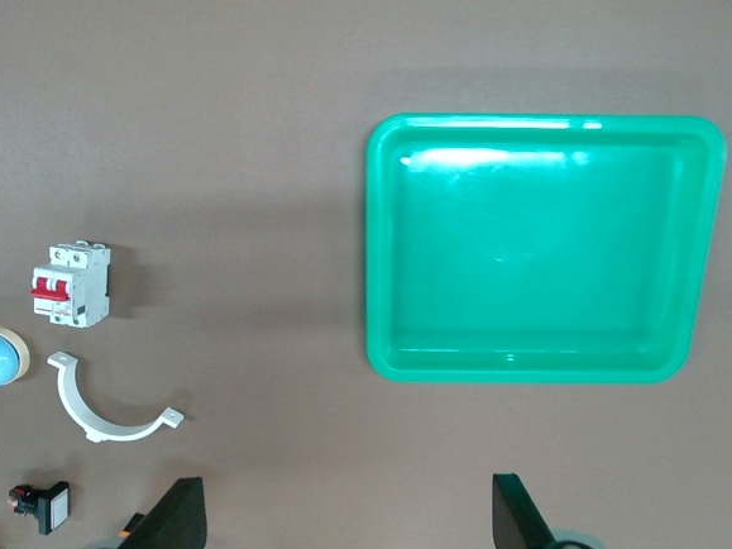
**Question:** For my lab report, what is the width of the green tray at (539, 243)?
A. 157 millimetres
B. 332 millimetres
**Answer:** B. 332 millimetres

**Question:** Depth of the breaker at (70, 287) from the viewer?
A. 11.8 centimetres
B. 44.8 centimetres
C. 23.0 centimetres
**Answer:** B. 44.8 centimetres

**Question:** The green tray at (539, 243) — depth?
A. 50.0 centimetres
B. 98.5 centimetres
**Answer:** A. 50.0 centimetres

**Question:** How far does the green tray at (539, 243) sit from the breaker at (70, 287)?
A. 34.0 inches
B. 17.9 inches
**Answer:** B. 17.9 inches

